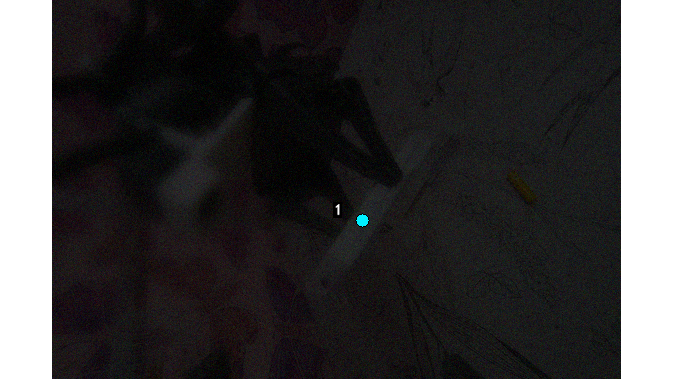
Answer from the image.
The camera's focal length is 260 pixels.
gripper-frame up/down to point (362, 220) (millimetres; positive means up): +30
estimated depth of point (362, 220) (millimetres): 131
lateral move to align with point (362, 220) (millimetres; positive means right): +16
